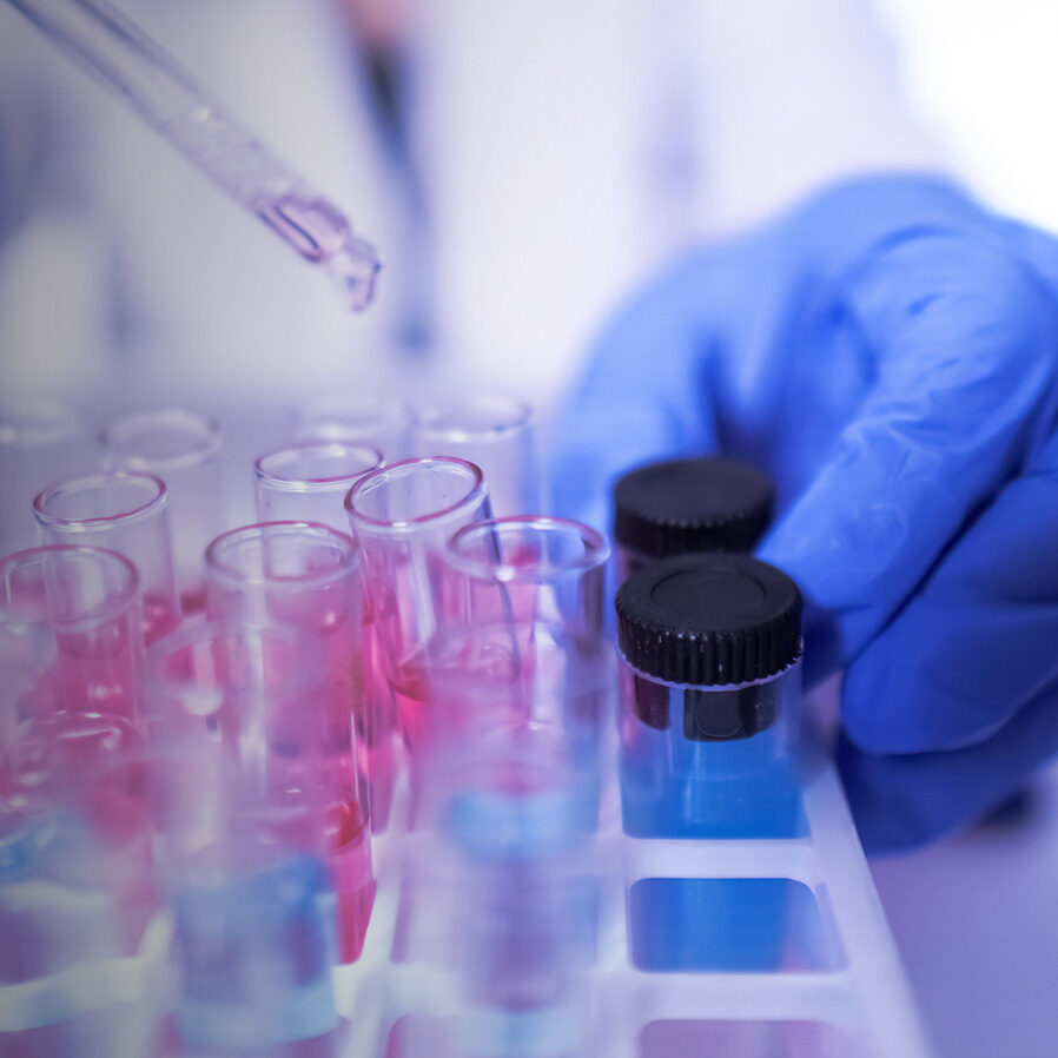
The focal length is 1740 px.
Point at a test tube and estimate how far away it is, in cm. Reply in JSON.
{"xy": [334, 621], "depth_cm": 16.1}
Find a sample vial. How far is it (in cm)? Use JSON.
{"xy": [708, 699], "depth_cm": 17.0}
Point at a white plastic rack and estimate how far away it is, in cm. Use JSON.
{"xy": [703, 1003], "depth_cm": 15.4}
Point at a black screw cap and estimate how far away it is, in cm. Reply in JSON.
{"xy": [709, 619], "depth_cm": 17.1}
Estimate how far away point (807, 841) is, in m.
0.171
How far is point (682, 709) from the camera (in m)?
0.172
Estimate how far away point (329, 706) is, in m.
0.158
